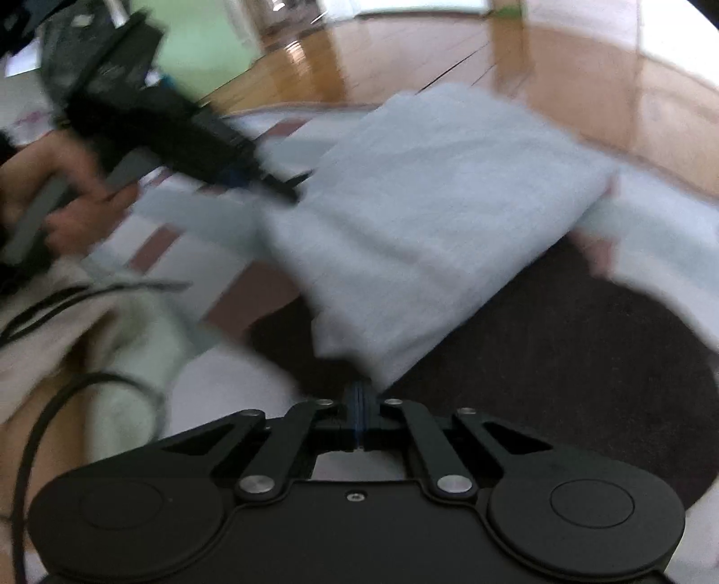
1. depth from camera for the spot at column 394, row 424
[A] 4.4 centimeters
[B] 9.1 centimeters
[B] 9.1 centimeters
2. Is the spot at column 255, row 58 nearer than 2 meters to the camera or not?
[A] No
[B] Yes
[B] Yes
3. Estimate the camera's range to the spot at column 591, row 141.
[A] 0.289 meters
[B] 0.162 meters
[A] 0.289 meters
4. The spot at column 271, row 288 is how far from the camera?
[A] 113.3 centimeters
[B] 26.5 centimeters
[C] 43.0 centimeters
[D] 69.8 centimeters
[B] 26.5 centimeters
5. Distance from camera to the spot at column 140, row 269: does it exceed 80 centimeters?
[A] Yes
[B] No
[B] No
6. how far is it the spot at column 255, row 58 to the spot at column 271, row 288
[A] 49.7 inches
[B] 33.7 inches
[A] 49.7 inches
